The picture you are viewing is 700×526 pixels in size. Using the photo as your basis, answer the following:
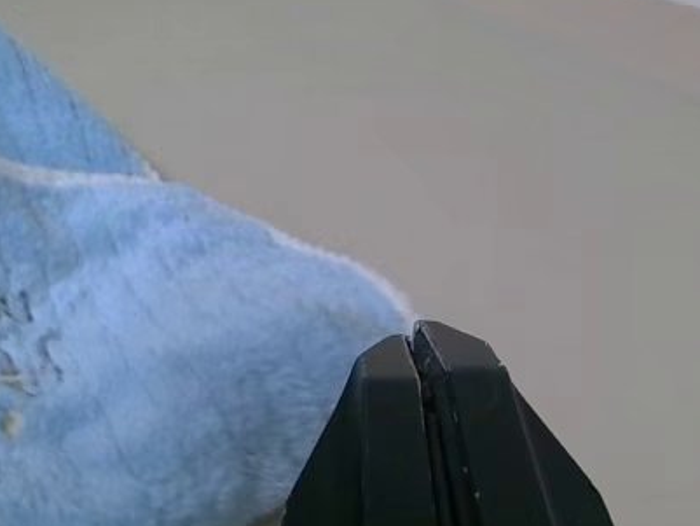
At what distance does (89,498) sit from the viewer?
0.10 meters

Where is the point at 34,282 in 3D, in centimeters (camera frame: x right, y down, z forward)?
(-6.4, 0.4, 13.9)

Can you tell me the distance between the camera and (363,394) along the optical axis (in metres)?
0.07

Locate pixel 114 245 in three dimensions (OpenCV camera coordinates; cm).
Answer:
(-4.9, -0.4, 14.5)

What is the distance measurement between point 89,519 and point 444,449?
0.211 feet

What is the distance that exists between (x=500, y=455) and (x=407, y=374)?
0.01m

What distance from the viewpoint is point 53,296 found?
0.447 feet

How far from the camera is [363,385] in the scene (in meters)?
0.07

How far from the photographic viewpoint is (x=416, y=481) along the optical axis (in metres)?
0.06

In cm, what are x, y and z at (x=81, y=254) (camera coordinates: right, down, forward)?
(-5.6, -0.2, 14.4)

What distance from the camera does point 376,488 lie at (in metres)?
0.06

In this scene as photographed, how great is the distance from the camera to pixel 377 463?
2.52 inches

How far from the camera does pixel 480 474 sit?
0.206 feet

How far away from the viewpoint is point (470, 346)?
83mm

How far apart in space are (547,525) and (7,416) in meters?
0.09
